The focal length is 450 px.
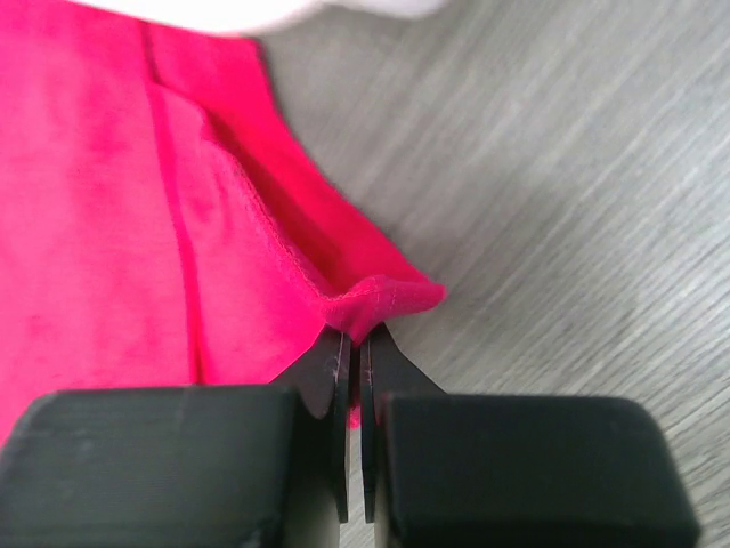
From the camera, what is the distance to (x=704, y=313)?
0.428 feet

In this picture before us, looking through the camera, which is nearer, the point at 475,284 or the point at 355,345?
the point at 355,345

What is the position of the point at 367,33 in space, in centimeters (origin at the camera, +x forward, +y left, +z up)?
(16.8, 0.0, 9.1)

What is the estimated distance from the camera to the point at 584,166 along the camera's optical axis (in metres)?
0.14

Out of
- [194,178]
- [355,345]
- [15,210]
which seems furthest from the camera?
[15,210]

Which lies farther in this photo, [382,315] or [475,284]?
[475,284]

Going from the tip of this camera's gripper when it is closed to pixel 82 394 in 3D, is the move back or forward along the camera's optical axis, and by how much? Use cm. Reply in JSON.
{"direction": "back", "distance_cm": 11.4}

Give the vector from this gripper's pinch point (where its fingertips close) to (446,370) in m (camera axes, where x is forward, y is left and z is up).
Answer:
(0.020, -0.033, -0.019)

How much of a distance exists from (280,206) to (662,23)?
0.14 m

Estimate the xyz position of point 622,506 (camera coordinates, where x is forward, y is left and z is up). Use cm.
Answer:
(3.0, -1.7, -1.6)

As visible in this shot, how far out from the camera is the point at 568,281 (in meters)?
0.15

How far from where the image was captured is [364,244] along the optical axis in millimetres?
175

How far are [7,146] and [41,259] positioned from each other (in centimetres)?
7.5

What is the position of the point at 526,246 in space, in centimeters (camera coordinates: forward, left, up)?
(15.1, -5.4, 0.9)

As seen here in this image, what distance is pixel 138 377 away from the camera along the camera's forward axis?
0.25 meters

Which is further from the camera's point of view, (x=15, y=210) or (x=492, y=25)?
(x=15, y=210)

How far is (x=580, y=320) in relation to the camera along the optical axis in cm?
14.6

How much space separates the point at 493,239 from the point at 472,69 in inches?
2.32

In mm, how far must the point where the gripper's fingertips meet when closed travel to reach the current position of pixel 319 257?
43

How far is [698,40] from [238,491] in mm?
159

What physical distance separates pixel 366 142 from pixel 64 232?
0.20 m

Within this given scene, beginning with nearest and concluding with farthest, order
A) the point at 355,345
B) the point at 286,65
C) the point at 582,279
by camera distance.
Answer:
the point at 355,345 → the point at 582,279 → the point at 286,65

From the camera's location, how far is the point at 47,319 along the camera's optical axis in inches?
11.18

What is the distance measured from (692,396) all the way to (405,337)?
0.09 m

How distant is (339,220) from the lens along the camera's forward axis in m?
0.18

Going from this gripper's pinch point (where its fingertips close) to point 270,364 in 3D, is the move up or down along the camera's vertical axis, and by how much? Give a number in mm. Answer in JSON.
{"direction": "down", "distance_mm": 23}

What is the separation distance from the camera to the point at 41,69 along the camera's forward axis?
0.25 m
